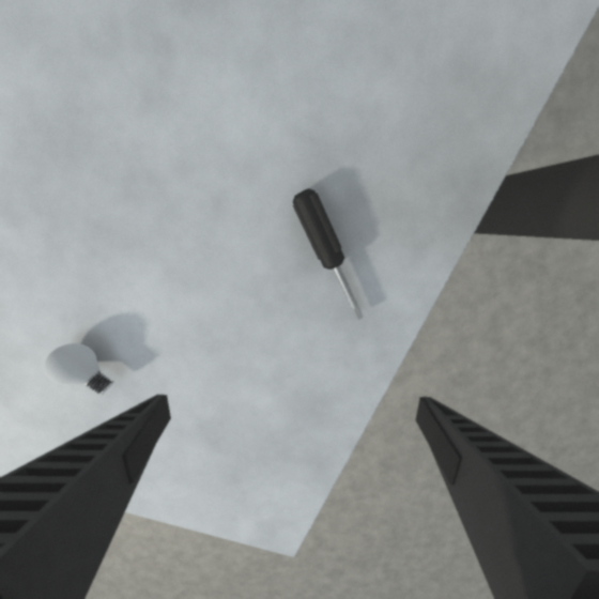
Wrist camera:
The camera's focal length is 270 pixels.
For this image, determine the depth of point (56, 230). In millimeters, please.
198 mm

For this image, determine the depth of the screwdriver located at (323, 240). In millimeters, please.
185 mm

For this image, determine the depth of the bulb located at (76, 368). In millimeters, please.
200 mm

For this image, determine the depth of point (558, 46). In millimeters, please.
173 mm

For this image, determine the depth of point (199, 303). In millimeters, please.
214 mm

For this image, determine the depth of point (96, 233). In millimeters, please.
199 mm

